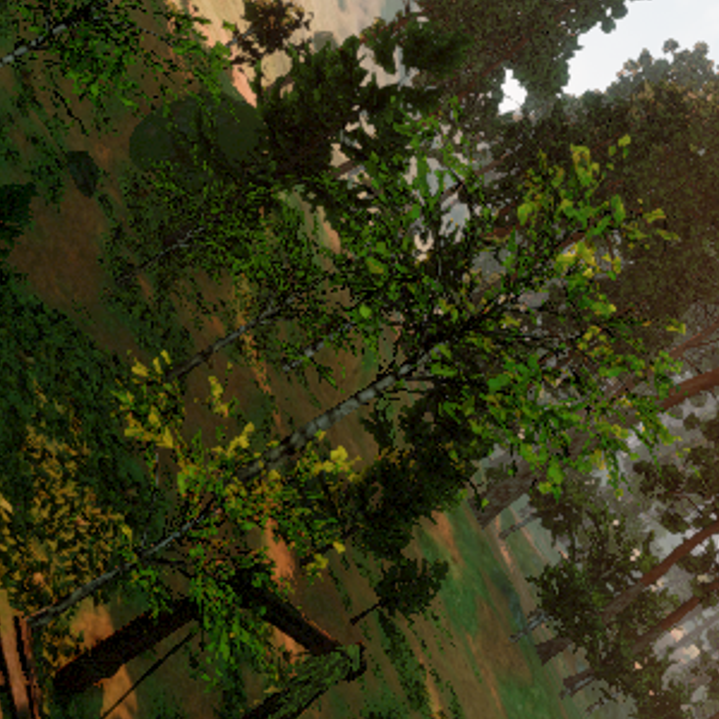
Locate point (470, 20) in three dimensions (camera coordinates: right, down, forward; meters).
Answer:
(7.21, -21.95, 46.01)

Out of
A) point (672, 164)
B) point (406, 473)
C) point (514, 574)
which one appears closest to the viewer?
point (406, 473)

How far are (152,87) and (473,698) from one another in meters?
28.8

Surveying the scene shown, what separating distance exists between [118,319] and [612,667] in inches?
1530

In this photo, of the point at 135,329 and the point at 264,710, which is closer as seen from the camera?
the point at 264,710

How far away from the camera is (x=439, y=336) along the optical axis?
20.6 metres

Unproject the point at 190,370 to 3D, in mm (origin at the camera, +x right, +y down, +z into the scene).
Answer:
(-5018, 86, 23456)

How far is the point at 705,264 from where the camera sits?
5880cm

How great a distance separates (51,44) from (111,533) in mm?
9690

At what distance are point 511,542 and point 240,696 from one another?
52047mm

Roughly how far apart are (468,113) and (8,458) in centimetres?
4375

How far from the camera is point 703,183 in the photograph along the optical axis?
2052 inches

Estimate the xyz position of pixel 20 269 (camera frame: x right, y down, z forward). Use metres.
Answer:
(-8.35, -2.36, 18.96)

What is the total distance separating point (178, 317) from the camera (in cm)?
2691

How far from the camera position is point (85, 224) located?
23439 mm

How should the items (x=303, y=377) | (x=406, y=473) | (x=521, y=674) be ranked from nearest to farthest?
1. (x=406, y=473)
2. (x=303, y=377)
3. (x=521, y=674)

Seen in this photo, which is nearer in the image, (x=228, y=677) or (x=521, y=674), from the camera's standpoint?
(x=228, y=677)

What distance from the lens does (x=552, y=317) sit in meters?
57.4

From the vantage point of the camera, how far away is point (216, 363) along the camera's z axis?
28.0m

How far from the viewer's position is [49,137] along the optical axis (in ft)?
75.2

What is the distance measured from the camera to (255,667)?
2043 centimetres

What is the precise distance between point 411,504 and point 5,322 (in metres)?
14.1

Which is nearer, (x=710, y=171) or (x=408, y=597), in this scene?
(x=408, y=597)
